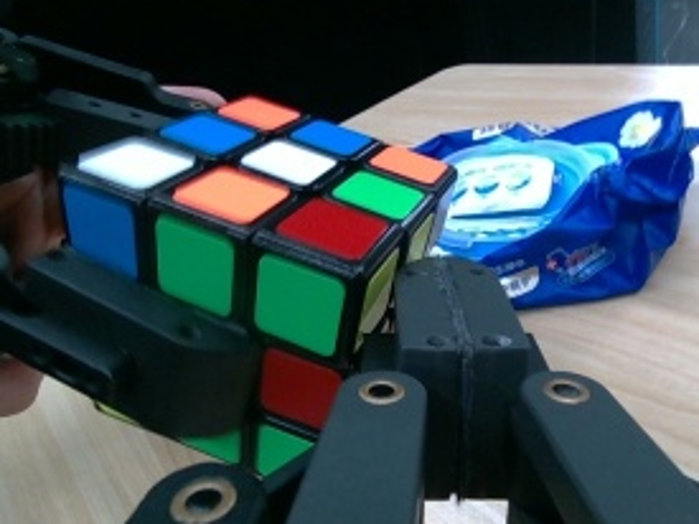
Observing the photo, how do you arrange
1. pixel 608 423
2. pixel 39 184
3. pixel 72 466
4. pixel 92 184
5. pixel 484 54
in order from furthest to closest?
pixel 484 54 > pixel 72 466 > pixel 39 184 > pixel 92 184 > pixel 608 423

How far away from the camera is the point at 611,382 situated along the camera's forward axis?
0.20m

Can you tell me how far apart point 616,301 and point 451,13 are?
137.9 cm

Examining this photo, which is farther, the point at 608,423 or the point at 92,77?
the point at 92,77

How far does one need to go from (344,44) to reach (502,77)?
2.498 feet

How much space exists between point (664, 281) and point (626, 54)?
126.5 cm

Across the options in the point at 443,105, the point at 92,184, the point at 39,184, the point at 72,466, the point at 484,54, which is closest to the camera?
the point at 92,184

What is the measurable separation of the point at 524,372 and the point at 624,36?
1440 mm

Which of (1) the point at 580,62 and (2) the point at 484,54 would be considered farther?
(2) the point at 484,54

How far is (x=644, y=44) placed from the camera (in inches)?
50.30

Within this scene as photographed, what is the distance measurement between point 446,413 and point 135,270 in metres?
0.06

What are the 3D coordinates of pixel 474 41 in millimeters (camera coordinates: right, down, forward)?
(325, -571, 1417)

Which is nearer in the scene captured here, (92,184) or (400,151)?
(92,184)

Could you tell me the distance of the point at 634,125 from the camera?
28.4 centimetres

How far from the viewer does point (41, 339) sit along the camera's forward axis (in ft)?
0.29

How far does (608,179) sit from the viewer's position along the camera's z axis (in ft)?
0.74

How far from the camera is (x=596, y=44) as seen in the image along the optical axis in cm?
125.8

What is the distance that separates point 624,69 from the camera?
47.2 cm

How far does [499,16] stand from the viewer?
1.34 meters

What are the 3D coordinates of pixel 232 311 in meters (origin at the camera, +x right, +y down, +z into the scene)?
(-0.019, 0.008, 0.095)

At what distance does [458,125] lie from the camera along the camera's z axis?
0.47 metres

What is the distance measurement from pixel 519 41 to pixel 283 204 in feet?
4.68

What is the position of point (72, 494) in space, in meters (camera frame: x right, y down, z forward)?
(-0.117, 0.099, 0.243)
